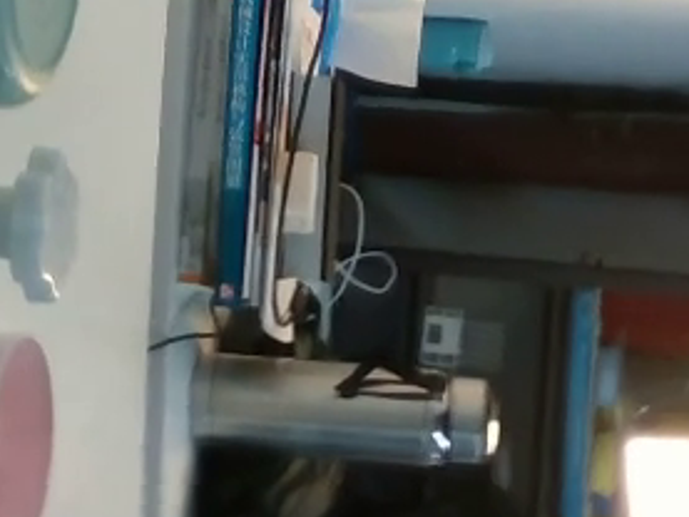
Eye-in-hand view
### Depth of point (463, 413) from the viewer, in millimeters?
It's roughly 1123 mm from the lens.

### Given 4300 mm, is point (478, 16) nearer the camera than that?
Yep

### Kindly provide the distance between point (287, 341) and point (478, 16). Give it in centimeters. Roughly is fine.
87 cm

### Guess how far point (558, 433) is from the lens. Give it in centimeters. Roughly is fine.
Depth: 238 cm.

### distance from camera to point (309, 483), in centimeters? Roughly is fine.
121 cm, roughly.

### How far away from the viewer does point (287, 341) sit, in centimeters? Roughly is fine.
Depth: 120 cm.

